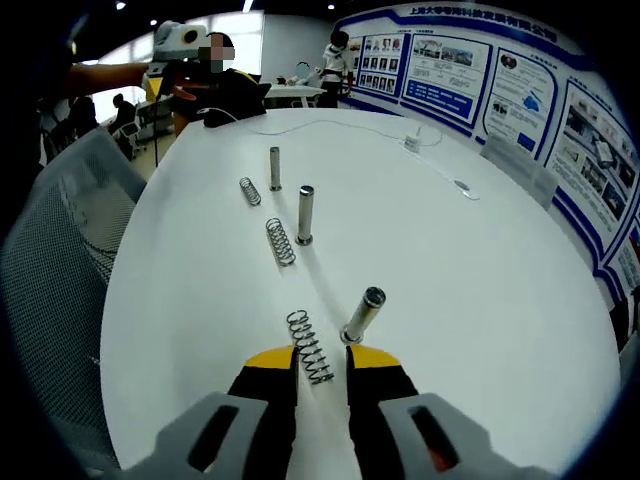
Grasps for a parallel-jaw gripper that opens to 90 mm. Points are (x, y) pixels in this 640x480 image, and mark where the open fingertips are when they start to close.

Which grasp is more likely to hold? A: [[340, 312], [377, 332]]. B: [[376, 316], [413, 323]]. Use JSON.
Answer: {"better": "A", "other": "finger_hits_object"}

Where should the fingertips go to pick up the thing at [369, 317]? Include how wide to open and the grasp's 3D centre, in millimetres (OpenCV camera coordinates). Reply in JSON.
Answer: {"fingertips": [[317, 341], [395, 301]], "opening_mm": 58, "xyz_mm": [22, 44, 120]}

